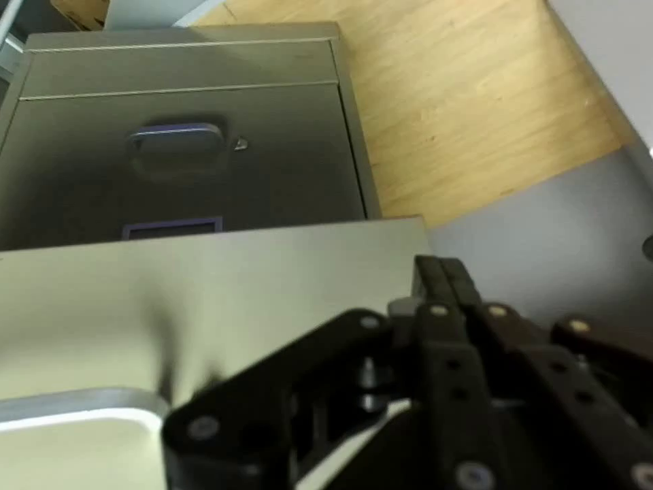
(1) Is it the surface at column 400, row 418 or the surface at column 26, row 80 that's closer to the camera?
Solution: surface at column 400, row 418
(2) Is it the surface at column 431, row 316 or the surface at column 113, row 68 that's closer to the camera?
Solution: surface at column 431, row 316
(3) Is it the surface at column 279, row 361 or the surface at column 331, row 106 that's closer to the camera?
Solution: surface at column 279, row 361
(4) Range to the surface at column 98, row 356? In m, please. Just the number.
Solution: 0.265
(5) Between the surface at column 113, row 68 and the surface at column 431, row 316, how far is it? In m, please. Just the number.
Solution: 0.510
